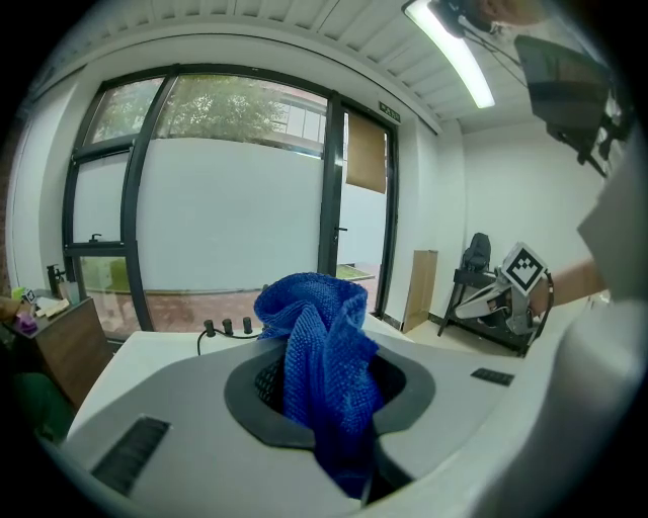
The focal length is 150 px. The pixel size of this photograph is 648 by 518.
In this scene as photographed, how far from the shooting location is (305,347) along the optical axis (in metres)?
0.075

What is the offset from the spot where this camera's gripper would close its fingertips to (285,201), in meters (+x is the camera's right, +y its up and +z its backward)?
(-0.313, 0.498, -1.029)

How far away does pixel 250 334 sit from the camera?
668 millimetres

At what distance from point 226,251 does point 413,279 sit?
5.832 ft

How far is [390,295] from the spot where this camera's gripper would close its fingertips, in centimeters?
182.6

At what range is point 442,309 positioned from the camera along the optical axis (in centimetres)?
164.2

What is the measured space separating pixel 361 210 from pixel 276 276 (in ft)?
3.329

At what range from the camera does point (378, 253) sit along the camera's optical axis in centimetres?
164.8

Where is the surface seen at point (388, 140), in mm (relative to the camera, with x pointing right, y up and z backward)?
(770, 1420, -1482)

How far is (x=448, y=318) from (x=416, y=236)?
104.0 cm

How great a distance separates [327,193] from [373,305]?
1.393m

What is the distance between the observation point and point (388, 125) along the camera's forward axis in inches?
56.98

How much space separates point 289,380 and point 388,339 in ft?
0.201

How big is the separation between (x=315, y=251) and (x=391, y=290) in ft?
3.434

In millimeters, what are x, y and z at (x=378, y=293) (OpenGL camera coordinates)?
(656, -433, -1766)

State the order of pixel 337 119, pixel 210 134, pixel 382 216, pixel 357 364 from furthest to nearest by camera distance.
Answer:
pixel 382 216
pixel 337 119
pixel 210 134
pixel 357 364

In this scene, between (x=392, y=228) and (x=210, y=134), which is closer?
(x=210, y=134)

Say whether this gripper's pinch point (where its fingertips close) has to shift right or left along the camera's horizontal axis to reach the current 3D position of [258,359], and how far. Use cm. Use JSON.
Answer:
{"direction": "left", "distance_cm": 4.1}

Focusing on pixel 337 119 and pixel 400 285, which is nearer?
pixel 337 119

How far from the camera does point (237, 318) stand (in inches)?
44.71

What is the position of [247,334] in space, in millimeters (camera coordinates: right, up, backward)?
(-376, -377, -663)

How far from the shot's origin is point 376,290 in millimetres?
1787

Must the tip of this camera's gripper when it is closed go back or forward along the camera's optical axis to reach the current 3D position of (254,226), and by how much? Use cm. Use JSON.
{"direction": "forward", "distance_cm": 95.7}

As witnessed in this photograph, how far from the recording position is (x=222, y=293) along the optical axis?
1025 millimetres

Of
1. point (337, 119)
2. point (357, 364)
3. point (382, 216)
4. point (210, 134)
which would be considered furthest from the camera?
point (382, 216)

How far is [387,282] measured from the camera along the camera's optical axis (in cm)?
172.0

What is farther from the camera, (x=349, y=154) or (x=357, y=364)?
(x=349, y=154)
